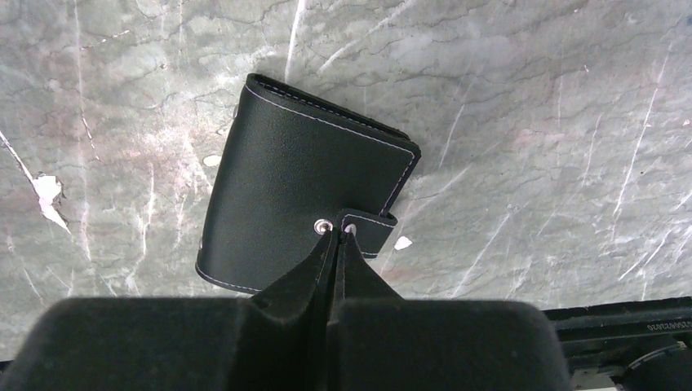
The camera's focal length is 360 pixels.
The camera is separated from point (29, 251) by 18 cm.
Point (468, 143) is at a depth of 16 cm.
Along the camera's viewing axis, point (282, 120) is 14 cm out.
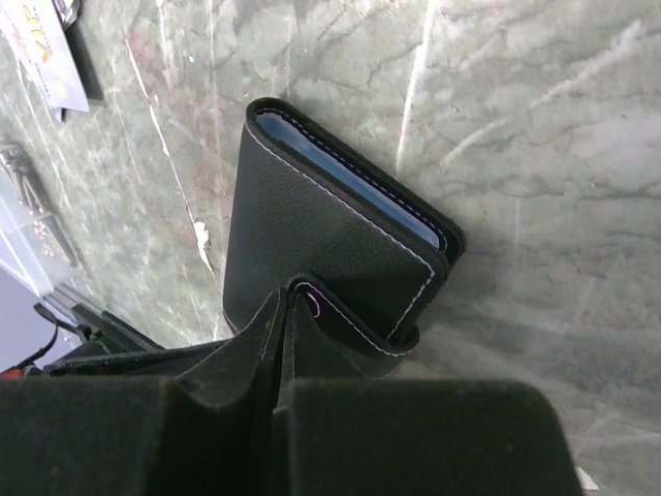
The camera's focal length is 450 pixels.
The camera is separated from point (554, 83) by 8 cm.
Point (540, 248) is at a depth of 10 cm.
Along the camera's viewing axis, point (489, 436) is 3 cm out.
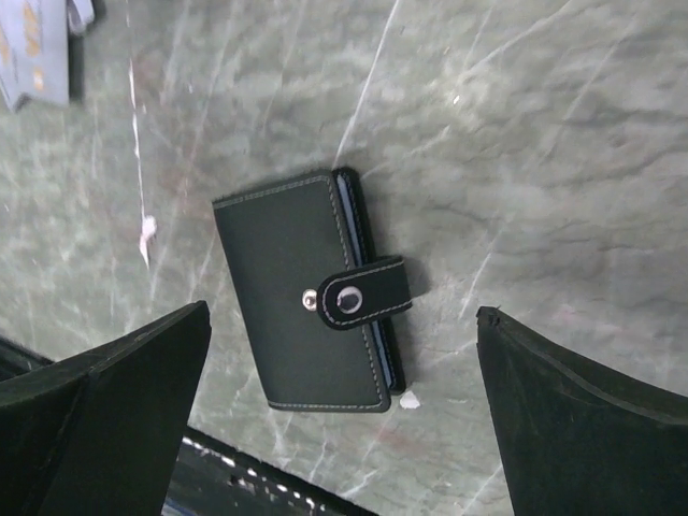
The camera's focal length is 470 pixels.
The camera is separated from point (303, 157) by 21 cm.
Point (506, 67) is at a depth of 16 cm.
Along the camera's viewing axis, point (364, 260) is 19 cm out.
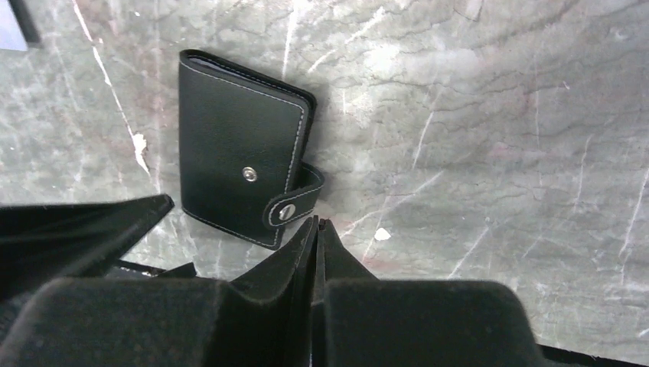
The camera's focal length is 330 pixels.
The camera is separated from point (309, 160) by 19 cm.
Point (333, 106) is at a depth of 17 cm.
Along the camera's viewing axis, point (474, 144) is 16 cm out.
